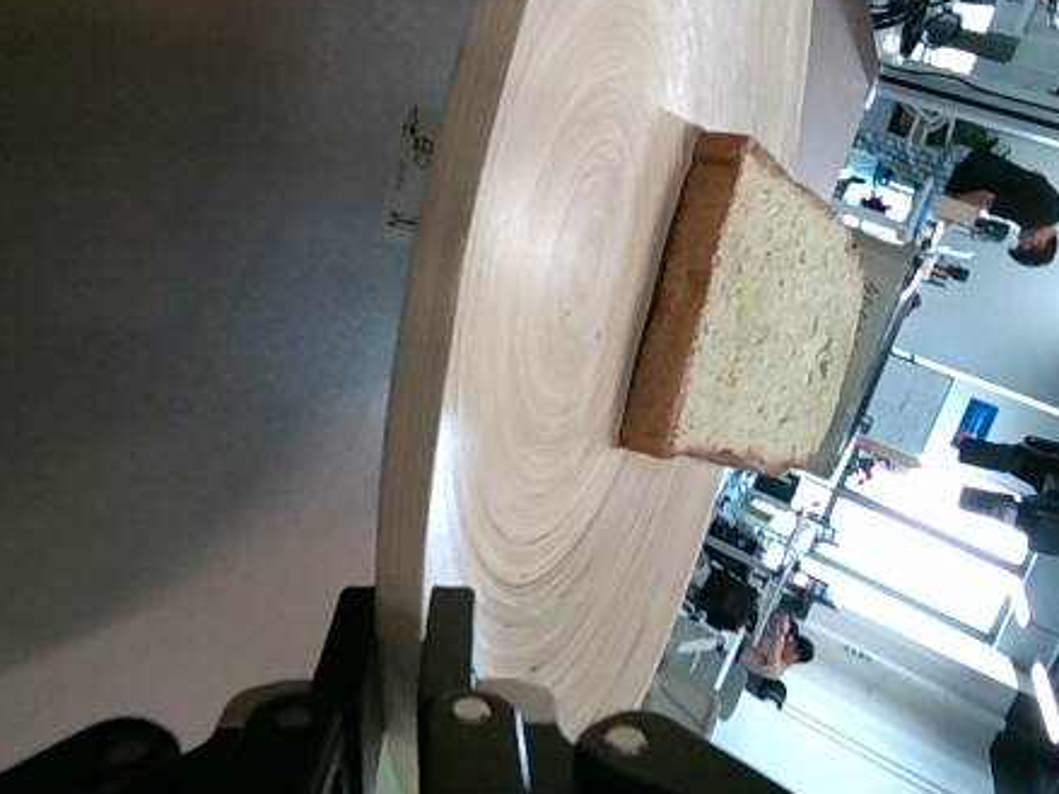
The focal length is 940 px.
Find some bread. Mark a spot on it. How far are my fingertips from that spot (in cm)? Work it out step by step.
Where the fingertips would meet: at (407, 641), depth ≈ 16.4 cm
Bread: at (761, 283), depth ≈ 30.9 cm
Forward = object depth - fingertip depth = 30.9 - 16.4 = 14.5 cm
Right of the fingertips ≈ 10.8 cm
Down from the fingertips ≈ -6.4 cm
Straight-line distance = sqrt(forward^2 + right^2 + down^2) = sqrt(14.5^2 + 10.8^2 + (-6.4)^2) = 19.2 cm
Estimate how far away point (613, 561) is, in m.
0.30
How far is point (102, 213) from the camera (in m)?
0.25
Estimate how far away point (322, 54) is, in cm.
30.0
